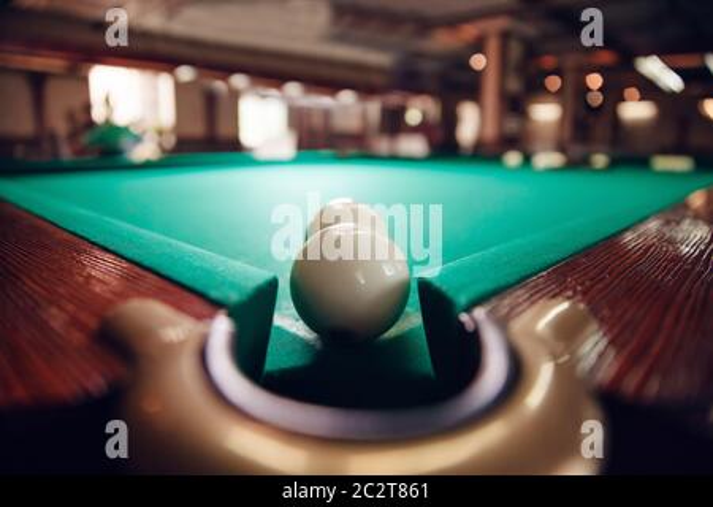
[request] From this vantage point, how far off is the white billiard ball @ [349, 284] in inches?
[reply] 14.4
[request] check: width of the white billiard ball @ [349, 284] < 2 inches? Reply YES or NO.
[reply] NO
